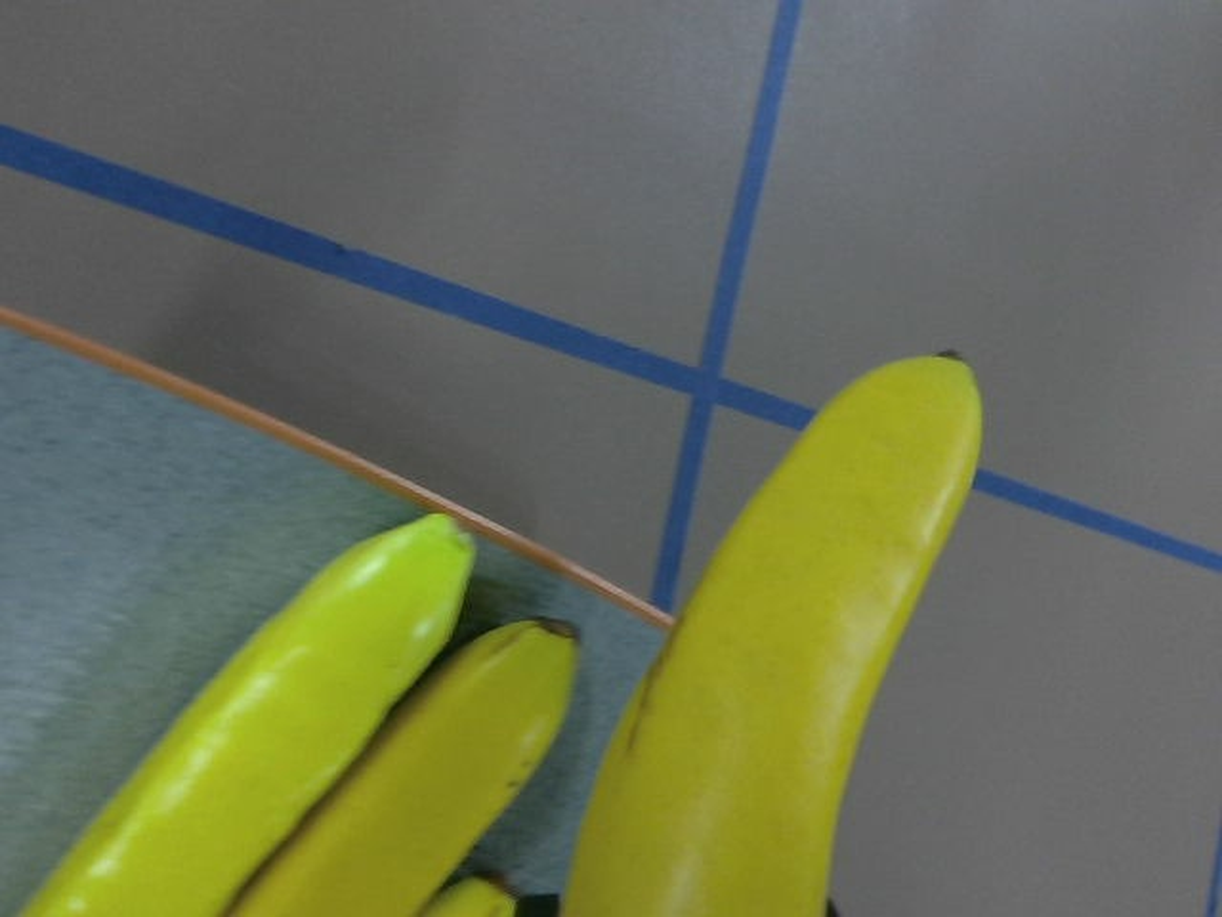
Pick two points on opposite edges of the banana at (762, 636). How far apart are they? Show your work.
Actual size ≈ 3.1 cm
Opposite edges: (685, 610), (881, 678)
Size in the image = sqrt((881 - 685)^2 + (678 - 610)^2) = 207 px
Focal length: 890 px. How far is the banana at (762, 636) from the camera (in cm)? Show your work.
Distance = focal length * actual size / size in the image = 890 * 3.1 / 207 = 13.3 cm
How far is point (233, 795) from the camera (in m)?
0.19
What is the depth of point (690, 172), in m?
0.32
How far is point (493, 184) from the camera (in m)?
0.28
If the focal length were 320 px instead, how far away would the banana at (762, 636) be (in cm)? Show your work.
Distance = focal length * actual size / size in the image = 320 * 3.1 / 207 = 4.8 cm
